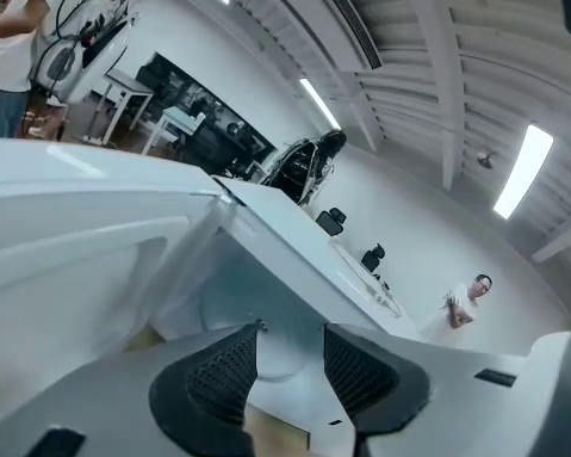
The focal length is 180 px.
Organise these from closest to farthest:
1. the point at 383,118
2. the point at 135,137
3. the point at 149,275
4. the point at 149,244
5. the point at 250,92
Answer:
the point at 149,244
the point at 149,275
the point at 135,137
the point at 383,118
the point at 250,92

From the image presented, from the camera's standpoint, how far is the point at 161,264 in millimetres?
136

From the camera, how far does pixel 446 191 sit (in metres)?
2.212

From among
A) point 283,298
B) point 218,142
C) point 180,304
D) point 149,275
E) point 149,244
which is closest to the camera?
point 149,244

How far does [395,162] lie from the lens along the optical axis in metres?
2.958

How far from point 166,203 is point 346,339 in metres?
0.123

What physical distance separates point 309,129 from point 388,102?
2109mm

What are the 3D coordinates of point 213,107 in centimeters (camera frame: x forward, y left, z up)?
(318.7, 145.5, 245.2)

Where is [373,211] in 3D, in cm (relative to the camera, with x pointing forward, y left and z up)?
(295.1, -153.9, 30.4)

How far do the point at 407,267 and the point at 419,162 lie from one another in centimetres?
186.6

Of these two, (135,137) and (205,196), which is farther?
(135,137)

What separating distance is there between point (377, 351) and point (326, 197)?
12.578 feet

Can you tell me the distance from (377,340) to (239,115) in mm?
4272

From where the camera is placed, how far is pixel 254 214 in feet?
0.508

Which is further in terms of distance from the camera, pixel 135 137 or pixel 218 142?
pixel 135 137

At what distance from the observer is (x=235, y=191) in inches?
6.40

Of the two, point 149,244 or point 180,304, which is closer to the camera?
point 149,244

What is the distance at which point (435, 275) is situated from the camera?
199.4 centimetres

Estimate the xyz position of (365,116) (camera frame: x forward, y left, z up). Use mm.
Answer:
(2740, -1380, 1990)

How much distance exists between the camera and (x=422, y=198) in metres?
2.454

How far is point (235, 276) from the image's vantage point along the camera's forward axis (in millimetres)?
401

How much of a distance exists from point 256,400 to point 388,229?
3028 mm

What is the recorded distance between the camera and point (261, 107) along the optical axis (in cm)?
345.7
